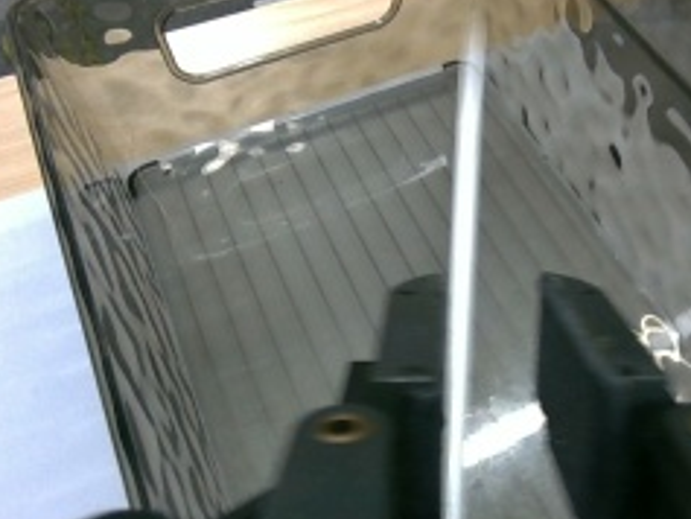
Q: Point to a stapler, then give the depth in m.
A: I don't see the stapler anywhere in the frame.
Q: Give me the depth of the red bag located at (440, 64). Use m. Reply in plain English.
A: I don't see any red bag in this image.
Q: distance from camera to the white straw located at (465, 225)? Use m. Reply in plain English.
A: Estimated at 0.223 meters.
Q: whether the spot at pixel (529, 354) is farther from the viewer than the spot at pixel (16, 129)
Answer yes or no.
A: No
